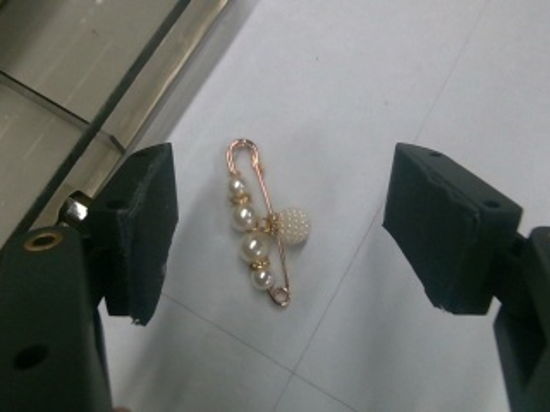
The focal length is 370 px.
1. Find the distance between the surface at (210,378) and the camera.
11.6 cm
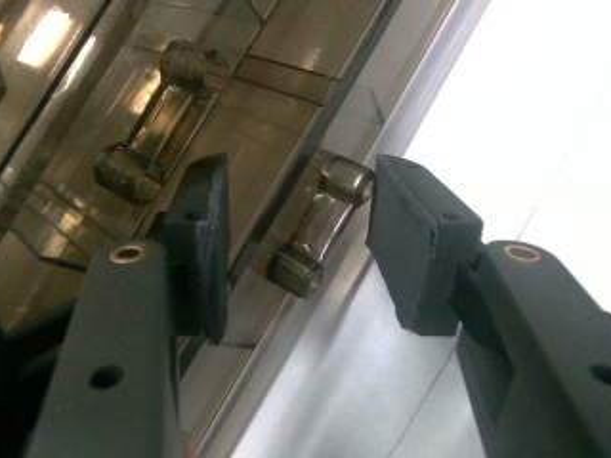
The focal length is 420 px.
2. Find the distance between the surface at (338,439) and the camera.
10.1 cm
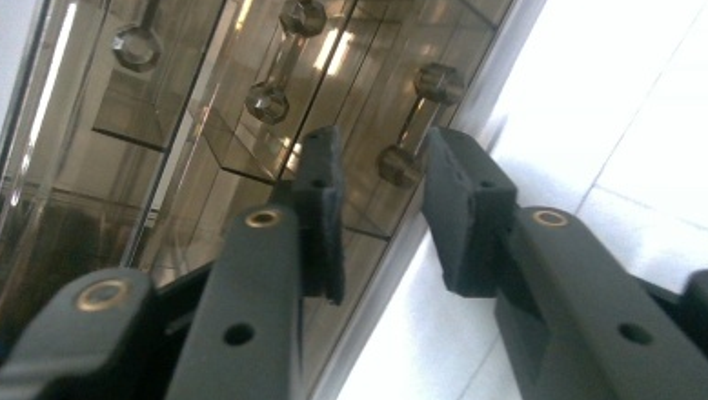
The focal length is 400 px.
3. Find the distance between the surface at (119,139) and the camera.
10.1 cm
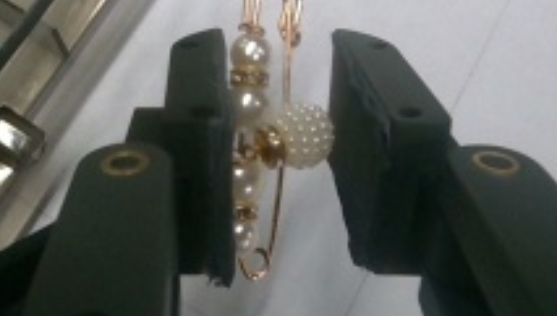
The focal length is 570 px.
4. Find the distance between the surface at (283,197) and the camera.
13.1 cm
